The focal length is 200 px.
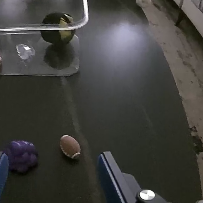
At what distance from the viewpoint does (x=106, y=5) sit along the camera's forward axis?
20.39 inches

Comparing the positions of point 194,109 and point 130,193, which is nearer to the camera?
point 130,193

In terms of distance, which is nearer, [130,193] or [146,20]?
[130,193]

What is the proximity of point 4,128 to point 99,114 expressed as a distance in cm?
13.0

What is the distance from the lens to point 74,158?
0.23 meters

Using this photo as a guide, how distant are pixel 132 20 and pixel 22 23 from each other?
0.26 meters

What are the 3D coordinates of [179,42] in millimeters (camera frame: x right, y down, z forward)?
(518, -363, 1196)

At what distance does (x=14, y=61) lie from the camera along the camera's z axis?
0.29 meters

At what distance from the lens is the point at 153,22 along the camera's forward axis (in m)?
1.32

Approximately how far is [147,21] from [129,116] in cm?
31.0

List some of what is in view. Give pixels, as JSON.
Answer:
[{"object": "transparent bin", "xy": [12, 29]}]

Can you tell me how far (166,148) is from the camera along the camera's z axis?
0.855 feet

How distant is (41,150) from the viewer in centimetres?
23.3

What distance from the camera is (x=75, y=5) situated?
1.126ft

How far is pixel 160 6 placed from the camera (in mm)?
1536

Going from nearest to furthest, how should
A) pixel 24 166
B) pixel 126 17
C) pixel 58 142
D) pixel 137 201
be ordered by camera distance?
pixel 137 201, pixel 24 166, pixel 58 142, pixel 126 17

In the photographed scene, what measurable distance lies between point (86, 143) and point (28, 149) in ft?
0.24

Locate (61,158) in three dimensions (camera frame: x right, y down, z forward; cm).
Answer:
(-4.5, 6.9, 23.1)
